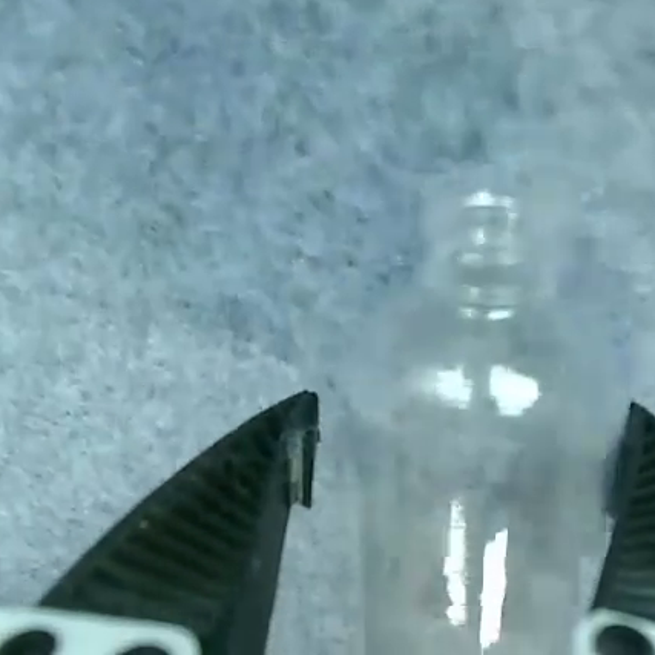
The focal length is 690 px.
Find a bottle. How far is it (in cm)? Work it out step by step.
Pixel: (485, 447)
Opposite edges: (359, 421), (595, 421)
Apparent size = 595 - 359 = 236 px
Physical size ≈ 4.5 cm
Depth = focal length · physical size / apparent size = 690 · 4.5 / 236 = 13.2 cm
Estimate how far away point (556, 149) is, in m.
0.110
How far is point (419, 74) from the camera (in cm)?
10.9
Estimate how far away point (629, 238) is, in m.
0.114
